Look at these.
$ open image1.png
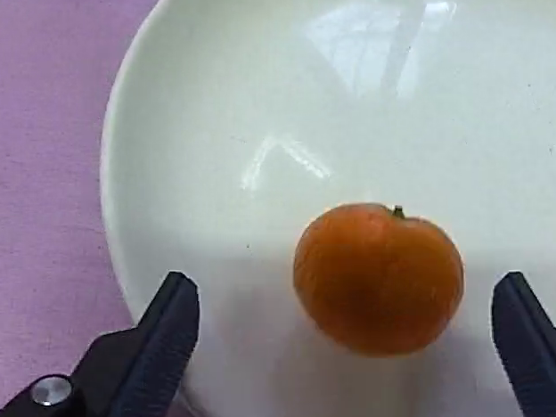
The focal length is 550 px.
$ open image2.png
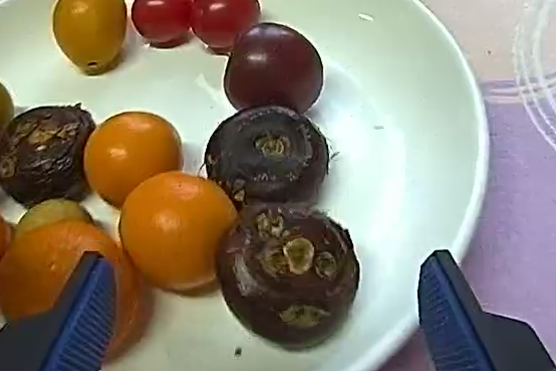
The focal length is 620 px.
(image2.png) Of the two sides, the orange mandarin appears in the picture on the left.
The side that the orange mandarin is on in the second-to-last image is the right.
